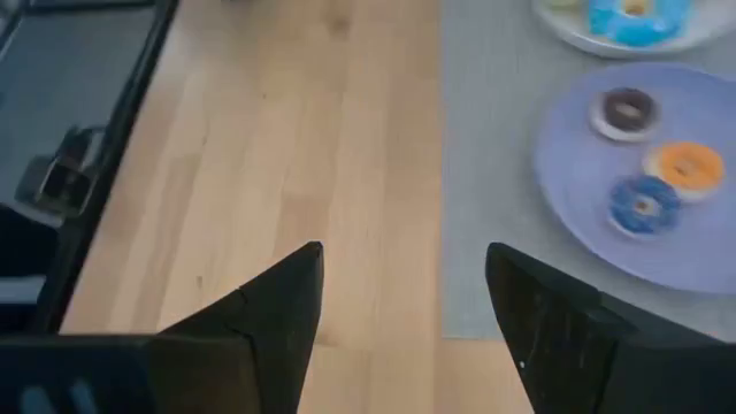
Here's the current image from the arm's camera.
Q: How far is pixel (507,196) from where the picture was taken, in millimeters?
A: roughly 324 millimeters
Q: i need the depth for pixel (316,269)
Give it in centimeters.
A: roughly 10.2 centimeters
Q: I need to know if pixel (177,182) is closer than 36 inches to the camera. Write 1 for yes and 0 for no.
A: 1
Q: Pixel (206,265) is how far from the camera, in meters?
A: roughly 0.336 meters
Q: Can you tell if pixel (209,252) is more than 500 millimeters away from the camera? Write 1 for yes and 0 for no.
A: 0
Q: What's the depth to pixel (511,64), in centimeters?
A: roughly 37.6 centimeters
